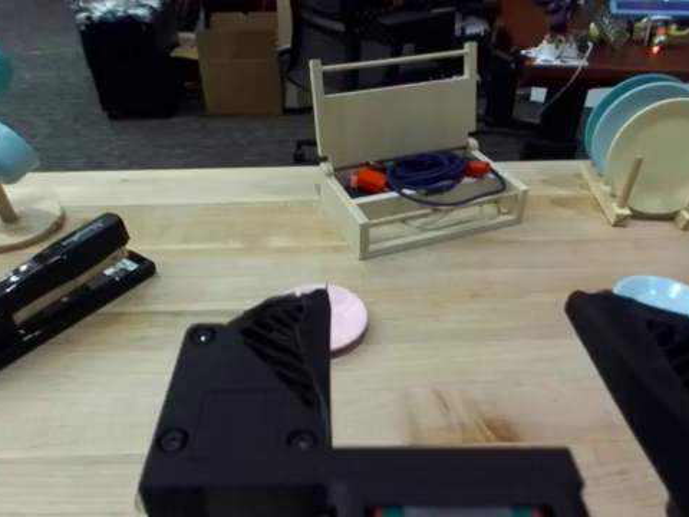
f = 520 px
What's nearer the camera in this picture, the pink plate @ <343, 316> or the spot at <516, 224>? The pink plate @ <343, 316>
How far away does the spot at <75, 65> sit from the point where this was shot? Around 383.1 cm
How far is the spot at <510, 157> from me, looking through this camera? Around 257.4 cm
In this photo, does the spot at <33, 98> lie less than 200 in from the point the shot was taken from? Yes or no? Yes
